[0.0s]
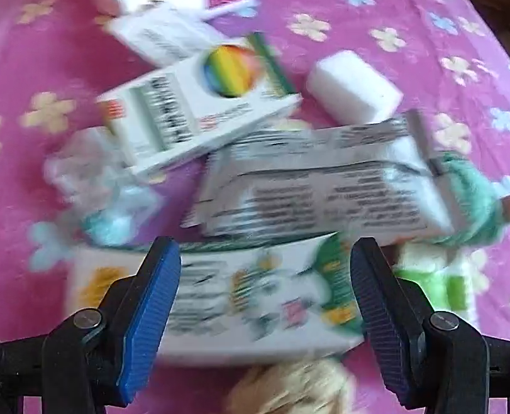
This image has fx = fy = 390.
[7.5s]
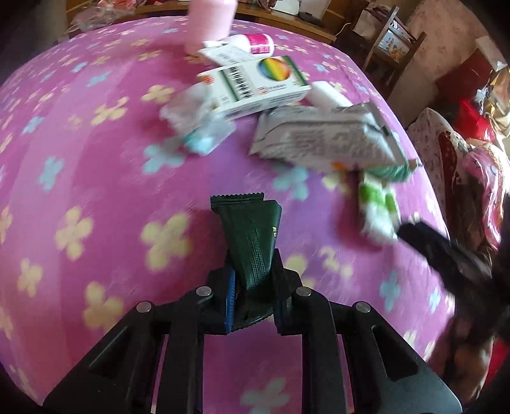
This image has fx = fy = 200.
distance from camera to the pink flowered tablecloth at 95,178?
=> 125 millimeters
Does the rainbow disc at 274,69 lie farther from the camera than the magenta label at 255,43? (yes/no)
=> no
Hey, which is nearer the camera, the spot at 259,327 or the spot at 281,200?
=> the spot at 259,327
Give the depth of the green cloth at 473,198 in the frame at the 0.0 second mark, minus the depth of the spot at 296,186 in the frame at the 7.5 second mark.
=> 26 millimeters
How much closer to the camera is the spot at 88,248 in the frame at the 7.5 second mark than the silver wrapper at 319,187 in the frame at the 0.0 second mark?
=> 77 millimeters
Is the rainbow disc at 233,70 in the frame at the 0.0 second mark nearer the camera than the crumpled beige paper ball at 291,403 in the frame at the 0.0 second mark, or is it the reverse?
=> the crumpled beige paper ball
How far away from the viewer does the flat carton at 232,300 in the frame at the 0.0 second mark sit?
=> 145 millimeters
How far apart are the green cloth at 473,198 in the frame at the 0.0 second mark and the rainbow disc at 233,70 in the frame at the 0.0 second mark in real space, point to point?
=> 156 millimeters
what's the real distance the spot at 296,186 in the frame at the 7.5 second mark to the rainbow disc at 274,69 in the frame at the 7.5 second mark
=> 123 millimeters
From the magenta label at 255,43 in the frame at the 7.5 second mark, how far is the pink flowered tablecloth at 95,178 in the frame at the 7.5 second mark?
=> 269 millimeters
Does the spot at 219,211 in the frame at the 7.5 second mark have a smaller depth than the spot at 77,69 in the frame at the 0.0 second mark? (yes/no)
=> yes
